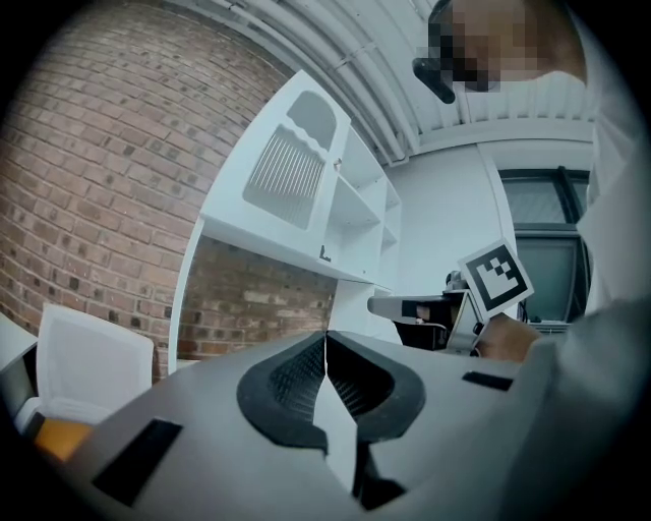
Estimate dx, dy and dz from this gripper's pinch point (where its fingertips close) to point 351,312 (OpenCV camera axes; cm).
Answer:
(13.1, 23.4, 64.6)

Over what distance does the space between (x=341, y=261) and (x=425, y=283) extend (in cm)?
73.7

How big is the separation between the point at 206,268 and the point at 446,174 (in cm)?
188.9

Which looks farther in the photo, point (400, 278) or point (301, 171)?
point (400, 278)

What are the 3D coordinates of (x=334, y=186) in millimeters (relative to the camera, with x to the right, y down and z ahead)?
(31, -224, 461)

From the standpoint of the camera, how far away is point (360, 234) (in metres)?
0.83

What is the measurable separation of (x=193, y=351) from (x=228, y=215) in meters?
0.56

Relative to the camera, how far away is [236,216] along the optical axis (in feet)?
0.88

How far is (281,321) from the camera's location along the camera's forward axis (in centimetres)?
70.4

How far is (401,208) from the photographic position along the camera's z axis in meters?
1.03

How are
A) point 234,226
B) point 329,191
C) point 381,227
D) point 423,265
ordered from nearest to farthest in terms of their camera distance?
point 234,226
point 329,191
point 381,227
point 423,265

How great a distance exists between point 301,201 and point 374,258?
494 mm

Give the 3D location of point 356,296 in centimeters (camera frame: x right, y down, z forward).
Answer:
(16.5, 20.3, 76.1)

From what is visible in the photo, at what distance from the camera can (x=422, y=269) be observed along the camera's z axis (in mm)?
1097

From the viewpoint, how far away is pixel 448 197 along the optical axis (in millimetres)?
1077

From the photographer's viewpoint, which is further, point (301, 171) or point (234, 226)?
point (301, 171)

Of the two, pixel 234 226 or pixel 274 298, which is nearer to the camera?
pixel 234 226

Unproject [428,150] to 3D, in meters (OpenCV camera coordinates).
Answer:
(1.084, -1.113, 1.219)

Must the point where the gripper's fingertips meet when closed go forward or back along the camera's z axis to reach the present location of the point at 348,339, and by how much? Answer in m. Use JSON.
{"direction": "back", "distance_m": 0.019}

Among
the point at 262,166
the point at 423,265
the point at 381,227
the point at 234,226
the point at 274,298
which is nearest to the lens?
the point at 234,226

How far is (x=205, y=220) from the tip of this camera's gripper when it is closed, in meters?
0.29

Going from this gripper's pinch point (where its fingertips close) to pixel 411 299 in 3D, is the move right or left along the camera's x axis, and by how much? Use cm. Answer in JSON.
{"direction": "right", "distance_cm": 9.2}

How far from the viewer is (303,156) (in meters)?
0.39

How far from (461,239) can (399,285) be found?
2.030ft

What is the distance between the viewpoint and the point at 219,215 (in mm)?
243

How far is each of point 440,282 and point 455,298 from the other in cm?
113.7

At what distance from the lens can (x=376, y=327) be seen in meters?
0.81
